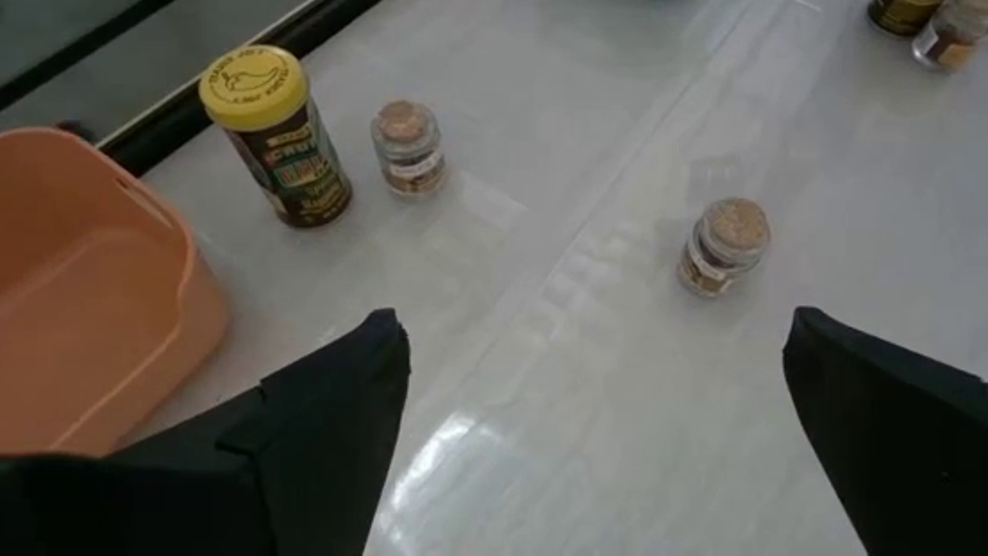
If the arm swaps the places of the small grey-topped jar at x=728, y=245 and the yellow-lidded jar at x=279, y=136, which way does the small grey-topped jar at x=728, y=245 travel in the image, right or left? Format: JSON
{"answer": "left"}
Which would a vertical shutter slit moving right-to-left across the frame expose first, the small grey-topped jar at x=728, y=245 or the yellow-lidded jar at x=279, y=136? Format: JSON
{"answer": "the small grey-topped jar"}
